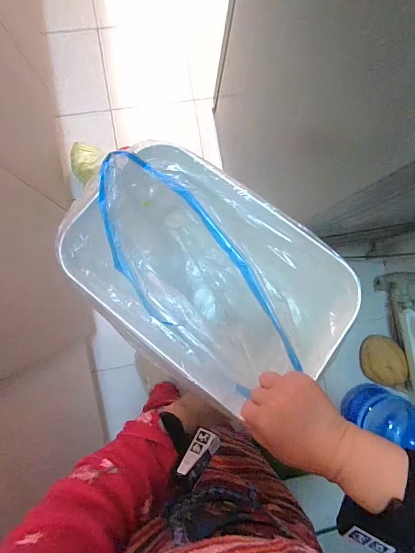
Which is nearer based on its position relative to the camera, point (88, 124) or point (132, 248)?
point (132, 248)

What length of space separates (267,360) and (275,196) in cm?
88.5

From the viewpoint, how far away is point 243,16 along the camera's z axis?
1016mm

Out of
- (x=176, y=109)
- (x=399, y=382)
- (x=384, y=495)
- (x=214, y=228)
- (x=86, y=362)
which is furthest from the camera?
(x=176, y=109)

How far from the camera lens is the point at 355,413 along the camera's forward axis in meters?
1.140

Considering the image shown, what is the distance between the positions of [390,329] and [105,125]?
1.282 meters

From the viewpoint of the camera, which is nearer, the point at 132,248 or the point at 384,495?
the point at 384,495

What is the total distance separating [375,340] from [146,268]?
102.4 centimetres

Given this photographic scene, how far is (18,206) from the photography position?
833mm

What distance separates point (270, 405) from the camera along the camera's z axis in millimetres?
317

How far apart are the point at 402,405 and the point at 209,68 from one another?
137.2 centimetres

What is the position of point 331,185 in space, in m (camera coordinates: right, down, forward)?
(0.430, -0.314, 1.163)

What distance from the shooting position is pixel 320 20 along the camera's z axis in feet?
3.148

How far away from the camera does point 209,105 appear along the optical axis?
1.246 metres

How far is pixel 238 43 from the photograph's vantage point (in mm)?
1049

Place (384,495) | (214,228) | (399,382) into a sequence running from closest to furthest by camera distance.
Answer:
1. (384,495)
2. (214,228)
3. (399,382)

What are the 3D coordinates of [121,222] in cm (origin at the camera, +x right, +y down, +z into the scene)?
(-10.7, -6.7, 41.6)

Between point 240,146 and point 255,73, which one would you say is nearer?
point 255,73

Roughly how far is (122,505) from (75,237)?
0.286 m

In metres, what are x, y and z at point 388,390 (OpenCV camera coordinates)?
(0.607, 0.382, 1.130)

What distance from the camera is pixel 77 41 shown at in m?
1.220

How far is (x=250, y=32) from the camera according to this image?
3.398 feet

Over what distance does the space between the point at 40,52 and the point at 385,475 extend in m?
1.500
